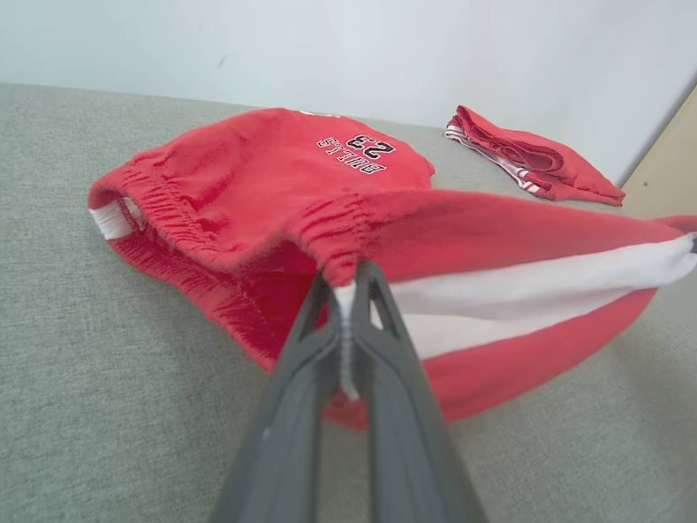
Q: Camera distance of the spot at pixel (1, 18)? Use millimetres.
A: 432 millimetres, roughly.
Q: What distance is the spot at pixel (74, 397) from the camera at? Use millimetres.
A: Looks like 159 millimetres.
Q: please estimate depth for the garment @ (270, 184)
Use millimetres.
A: It's 288 millimetres away.
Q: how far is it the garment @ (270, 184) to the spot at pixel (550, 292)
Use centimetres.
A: It comes to 18.7 centimetres.
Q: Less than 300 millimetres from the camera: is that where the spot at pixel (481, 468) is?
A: yes
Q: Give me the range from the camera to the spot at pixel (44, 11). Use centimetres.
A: The depth is 44.7 centimetres.
